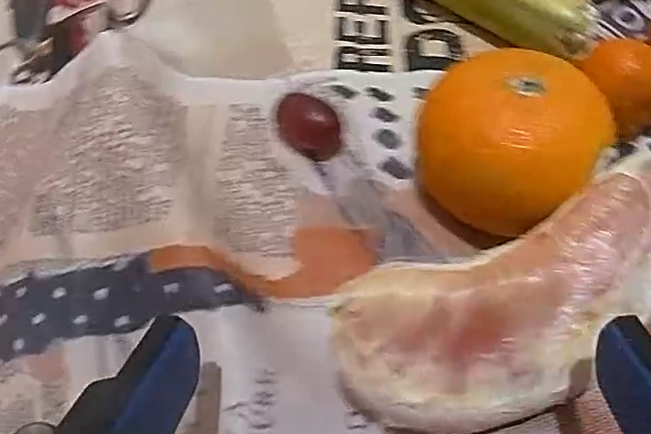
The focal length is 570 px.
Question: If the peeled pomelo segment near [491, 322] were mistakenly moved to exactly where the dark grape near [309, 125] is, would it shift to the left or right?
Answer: left

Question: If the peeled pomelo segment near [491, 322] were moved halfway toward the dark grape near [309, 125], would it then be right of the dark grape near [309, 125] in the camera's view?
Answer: yes

